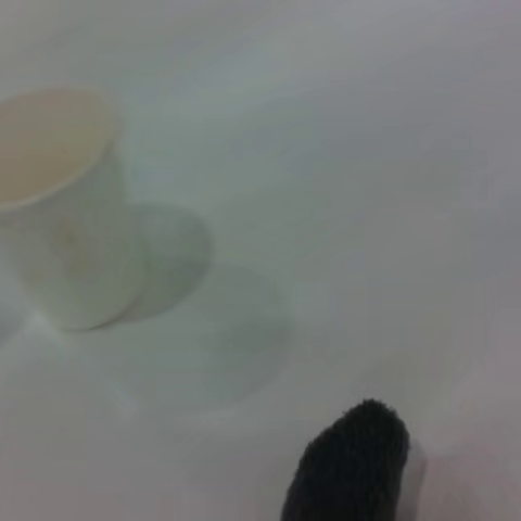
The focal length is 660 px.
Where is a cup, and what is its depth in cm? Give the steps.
Location: (33, 167)
Edge pixels: (2, 253), (116, 154)
Apparent size = sqrt((116 - 2)^2 + (253 - 154)^2) = 151 px
Physical size ≈ 5.4 cm
Distance from the camera = focal length * physical size / apparent size = 660 * 5.4 / 151 = 23.6 cm
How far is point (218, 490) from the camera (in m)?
0.220
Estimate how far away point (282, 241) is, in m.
0.287
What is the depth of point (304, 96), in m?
0.352
